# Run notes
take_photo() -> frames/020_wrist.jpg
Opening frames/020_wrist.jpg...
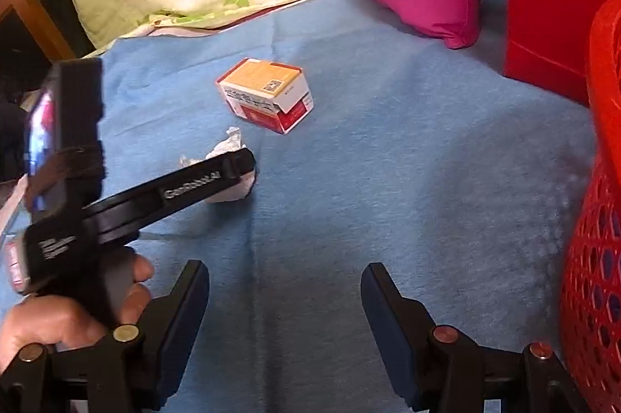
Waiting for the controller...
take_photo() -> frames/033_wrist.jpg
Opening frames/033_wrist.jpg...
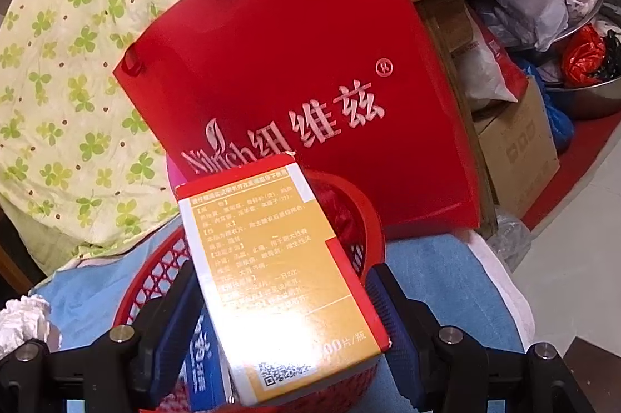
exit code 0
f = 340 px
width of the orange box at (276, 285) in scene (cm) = 5
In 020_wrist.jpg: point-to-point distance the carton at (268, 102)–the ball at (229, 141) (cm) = 5
